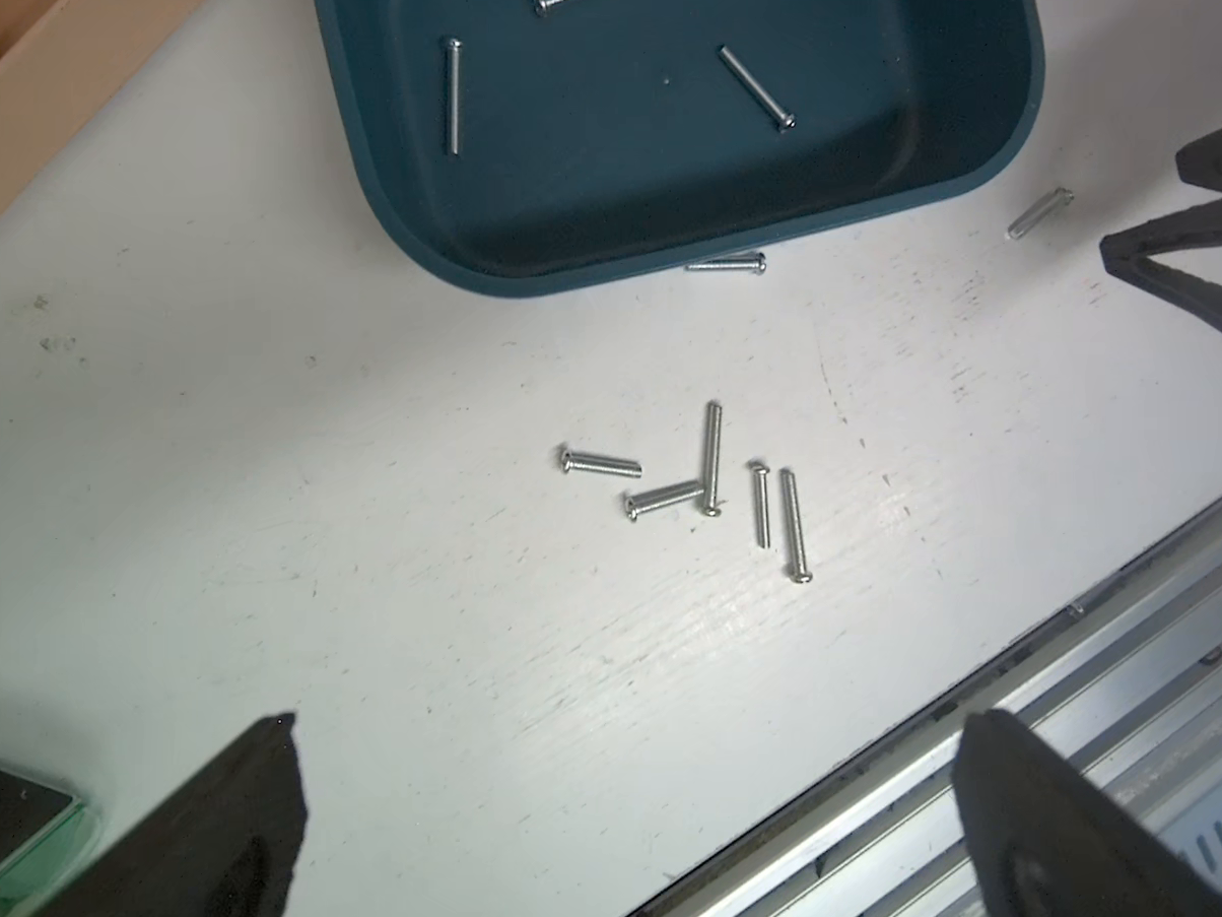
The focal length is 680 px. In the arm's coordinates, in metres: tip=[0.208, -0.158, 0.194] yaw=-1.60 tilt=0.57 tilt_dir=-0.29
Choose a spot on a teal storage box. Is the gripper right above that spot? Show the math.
Teal storage box: at (1015, 33)
Spot straight below the gripper: (567, 529)
Offset right in the picture ≈ 0.167 m
Offset up in the picture ≈ 0.179 m
Picture right, in the arm's axes = (cos(yaw), sin(yaw)) = (cos(-1.60), sin(-1.60)) = (-0.029, -1.000)
Picture up, in the arm's axes = (-sin(yaw), cos(yaw)) = (1.000, -0.029)
Move = offset right * picture right + offset up * picture up = 0.167 * (-0.029, -1.000) + 0.179 * (1.000, -0.029) = (0.174, -0.172) m
New position = tip + move = (0.208, -0.158) + (0.174, -0.172) = (0.382, -0.330) m
Length of the move = sqrt(0.174^2 + (-0.172)^2) = 0.245 m
Lined up (within 0.02 m)? 0.245 >= 0.02, so no
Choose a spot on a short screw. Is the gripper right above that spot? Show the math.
Short screw: at (1040, 214)
Spot straight below the gripper: (567, 529)
Offset right in the picture ≈ 0.217 m
Offset up in the picture ≈ 0.128 m
Picture right, in the arm's axes = (cos(yaw), sin(yaw)) = (cos(-1.60), sin(-1.60)) = (-0.029, -1.000)
Picture up, in the arm's axes = (-sin(yaw), cos(yaw)) = (1.000, -0.029)
Move = offset right * picture right + offset up * picture up = 0.217 * (-0.029, -1.000) + 0.128 * (1.000, -0.029) = (0.122, -0.221) m
New position = tip + move = (0.208, -0.158) + (0.122, -0.221) = (0.330, -0.379) m
Length of the move = sqrt(0.122^2 + (-0.221)^2) = 0.252 m
Lined up (within 0.02 m)? 0.252 >= 0.02, so no
